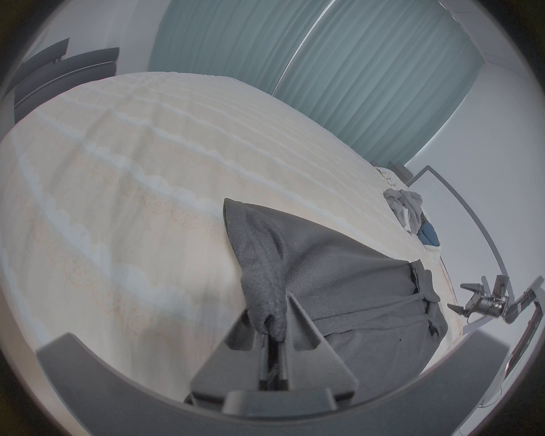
(1) the point at [308, 99] further from lens than the point at [295, 162]
Return a boolean.
Solution: True
(2) the point at [228, 146] further from lens than the point at [163, 310]
Return a boolean.
Solution: True
(3) the point at [350, 104] further from lens than the point at [322, 264]
Return a boolean.
Solution: True
(4) The point at [224, 276] — depth? Give it in metres. Use a full sentence.
Solution: From where the picture was taken, the point at [224, 276] is about 0.10 metres away.
(5) Give an estimate of the distance between the point at [163, 310] and the point at [228, 146]. Give it in metres. Use a full sentence.
Solution: In the real scene, the point at [163, 310] and the point at [228, 146] are separated by 0.20 metres, point to point.
